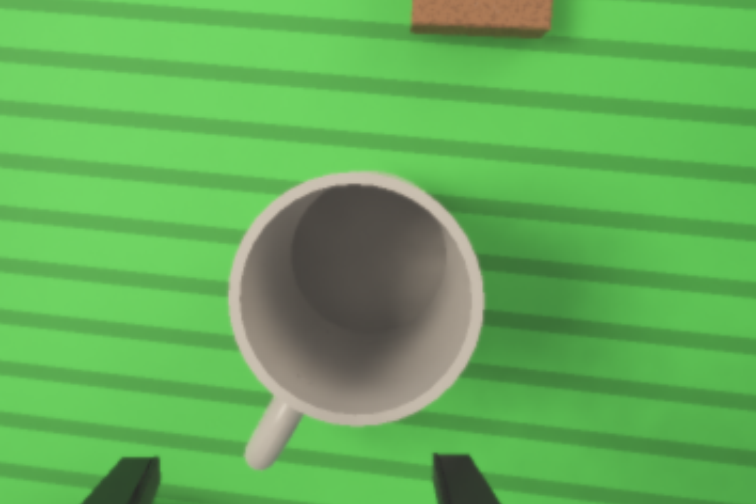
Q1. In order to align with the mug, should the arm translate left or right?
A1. right

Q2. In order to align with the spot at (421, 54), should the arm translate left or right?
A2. right

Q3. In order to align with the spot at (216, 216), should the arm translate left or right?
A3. left

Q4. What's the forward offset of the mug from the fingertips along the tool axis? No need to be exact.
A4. 13 centimetres

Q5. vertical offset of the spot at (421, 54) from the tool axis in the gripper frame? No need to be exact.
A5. up 8 centimetres

